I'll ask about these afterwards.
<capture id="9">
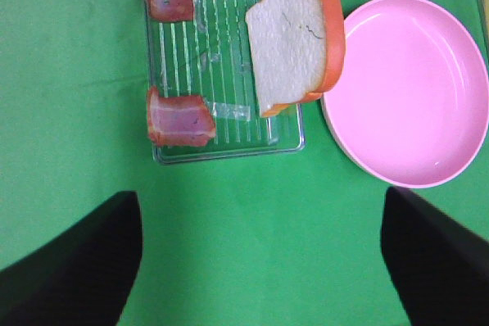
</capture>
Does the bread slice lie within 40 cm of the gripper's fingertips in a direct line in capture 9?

Yes.

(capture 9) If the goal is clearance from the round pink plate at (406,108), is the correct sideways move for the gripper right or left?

Left.

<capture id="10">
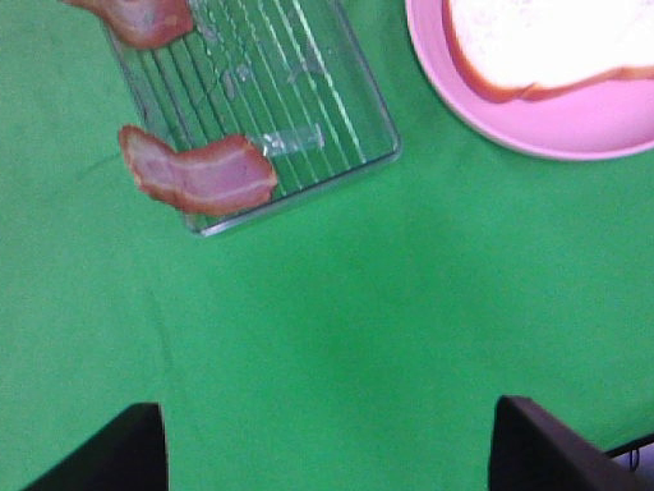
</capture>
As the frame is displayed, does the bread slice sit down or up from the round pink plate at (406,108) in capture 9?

Up.

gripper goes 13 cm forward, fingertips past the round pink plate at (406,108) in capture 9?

No.

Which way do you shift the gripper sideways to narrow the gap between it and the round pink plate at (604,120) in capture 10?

Right.

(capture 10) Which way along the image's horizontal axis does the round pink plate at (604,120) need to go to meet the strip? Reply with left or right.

Left.

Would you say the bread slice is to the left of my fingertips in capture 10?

No.

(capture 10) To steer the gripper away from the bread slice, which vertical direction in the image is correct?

Down.

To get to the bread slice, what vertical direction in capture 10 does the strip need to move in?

Up.

